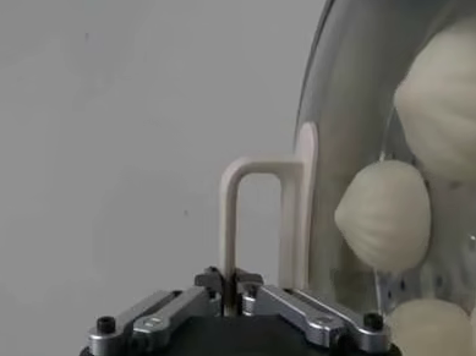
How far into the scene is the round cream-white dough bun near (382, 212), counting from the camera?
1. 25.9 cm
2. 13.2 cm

1.

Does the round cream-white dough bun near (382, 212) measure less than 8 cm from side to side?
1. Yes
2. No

1.

